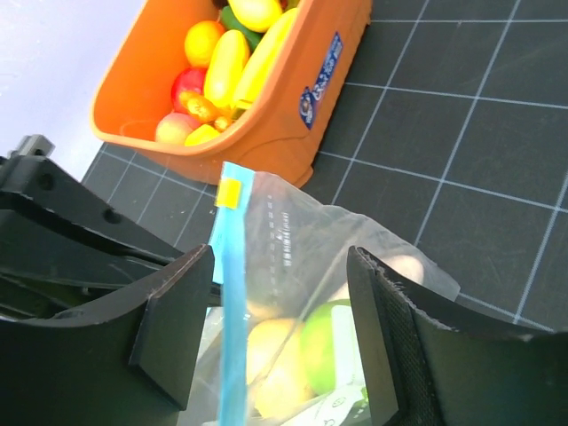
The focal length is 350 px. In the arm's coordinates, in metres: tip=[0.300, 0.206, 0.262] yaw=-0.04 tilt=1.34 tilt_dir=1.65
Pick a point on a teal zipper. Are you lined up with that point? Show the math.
Teal zipper: pixel (232, 302)
Going straight down, the gripper lands at: (392, 323)
Offset right in the picture ≈ -0.028 m
Offset up in the picture ≈ -0.017 m (measured in the arm's xy plane; from this camera angle, the point appears above the landing spot)
Picture right, in the arm's axes = (cos(yaw), sin(yaw)) = (cos(-0.04), sin(-0.04)) = (0.999, -0.040)
Picture up, in the arm's axes = (-sin(yaw), cos(yaw)) = (0.040, 0.999)
Move = offset right · picture right + offset up · picture up = -0.028 · (0.999, -0.040) + (-0.017) · (0.040, 0.999) = (-0.029, -0.016) m
Goal = tip + move = (0.300, 0.206) + (-0.029, -0.016) = (0.271, 0.190) m
Distance to move = √((-0.029)² + (-0.016)²) = 0.033 m
Lined up (within 0.02 m)? 0.033 ≥ 0.02, so no
